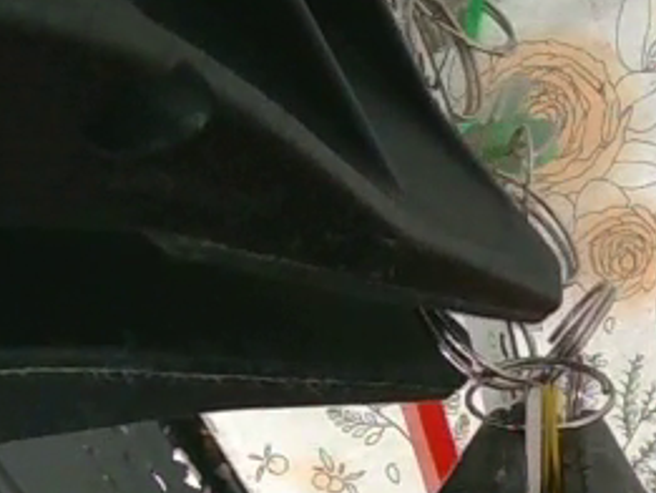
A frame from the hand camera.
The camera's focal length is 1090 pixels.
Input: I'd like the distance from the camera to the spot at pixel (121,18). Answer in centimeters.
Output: Roughly 7.1 cm from the viewpoint.
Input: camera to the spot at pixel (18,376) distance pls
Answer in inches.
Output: Roughly 4.0 in from the viewpoint.
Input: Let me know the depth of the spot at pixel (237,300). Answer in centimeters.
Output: The camera is 12.2 cm from the spot at pixel (237,300).
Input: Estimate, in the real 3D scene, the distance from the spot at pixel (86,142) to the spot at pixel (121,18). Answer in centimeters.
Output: 0.9 cm or so.
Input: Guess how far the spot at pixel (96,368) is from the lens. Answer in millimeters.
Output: 106 mm from the camera.
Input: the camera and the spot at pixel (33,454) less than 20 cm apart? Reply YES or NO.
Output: NO
